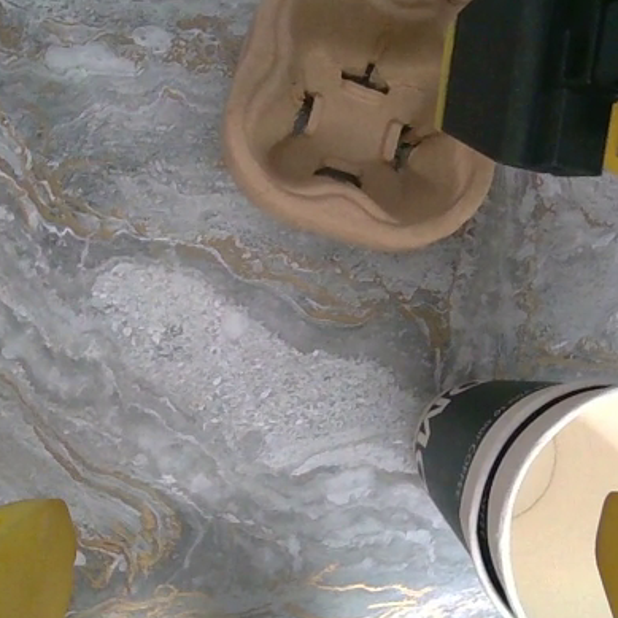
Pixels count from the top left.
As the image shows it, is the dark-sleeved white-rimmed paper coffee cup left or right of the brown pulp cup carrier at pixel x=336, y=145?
Right
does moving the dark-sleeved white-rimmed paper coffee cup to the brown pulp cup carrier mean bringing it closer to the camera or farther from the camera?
Farther
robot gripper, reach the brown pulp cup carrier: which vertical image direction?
Up
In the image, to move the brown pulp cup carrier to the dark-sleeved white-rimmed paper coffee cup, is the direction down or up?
Down
